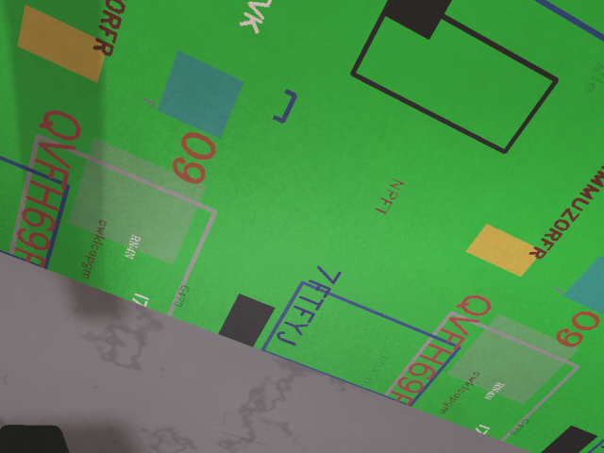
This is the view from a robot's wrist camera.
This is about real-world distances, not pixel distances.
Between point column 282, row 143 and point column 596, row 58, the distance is 0.04 m.
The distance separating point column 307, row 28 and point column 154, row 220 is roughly 0.04 m.
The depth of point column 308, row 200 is 0.08 m.
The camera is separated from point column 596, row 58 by 0.07 m.
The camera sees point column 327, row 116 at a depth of 0.08 m.
